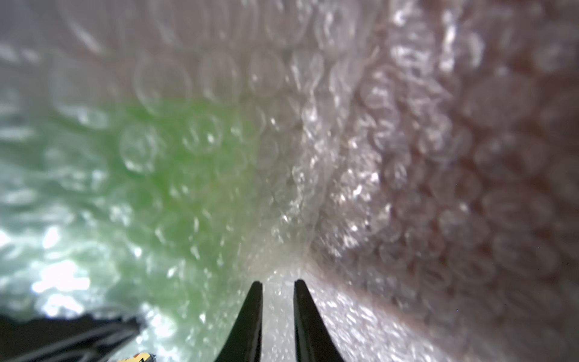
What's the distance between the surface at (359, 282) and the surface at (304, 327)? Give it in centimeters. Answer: 3.7 cm
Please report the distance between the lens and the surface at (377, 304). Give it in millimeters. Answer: 93 mm
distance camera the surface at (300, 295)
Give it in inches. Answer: 3.5 in
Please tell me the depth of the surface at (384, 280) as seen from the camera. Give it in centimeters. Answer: 8.8 cm
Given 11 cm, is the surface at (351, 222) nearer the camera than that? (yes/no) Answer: yes
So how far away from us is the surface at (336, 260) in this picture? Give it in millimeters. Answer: 100 mm
